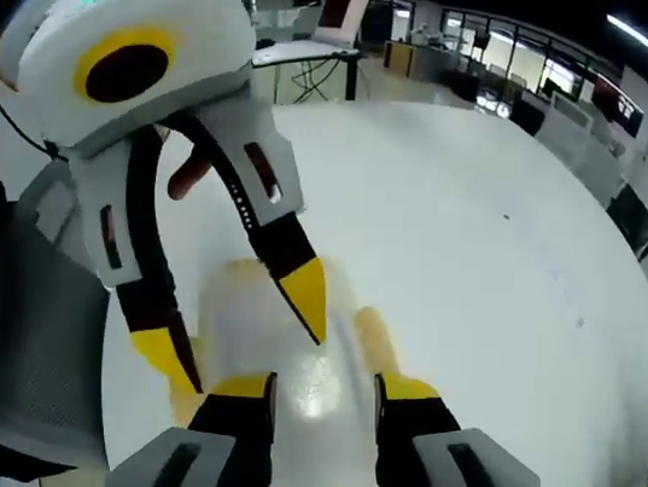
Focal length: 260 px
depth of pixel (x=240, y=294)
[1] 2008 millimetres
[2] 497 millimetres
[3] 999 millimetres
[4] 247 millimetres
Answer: 4
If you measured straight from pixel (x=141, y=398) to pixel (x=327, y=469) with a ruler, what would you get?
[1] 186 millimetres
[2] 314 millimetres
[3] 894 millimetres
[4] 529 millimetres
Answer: 1
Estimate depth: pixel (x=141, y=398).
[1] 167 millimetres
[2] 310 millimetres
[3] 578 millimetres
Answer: 1
